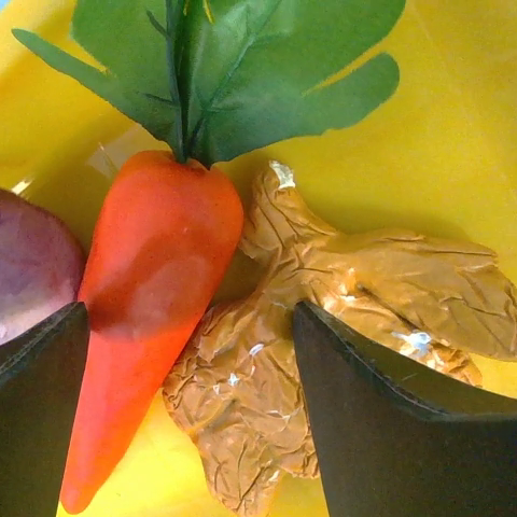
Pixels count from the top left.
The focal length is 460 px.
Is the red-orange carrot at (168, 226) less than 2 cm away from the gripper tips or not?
No.
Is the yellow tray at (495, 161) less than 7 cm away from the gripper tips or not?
No.
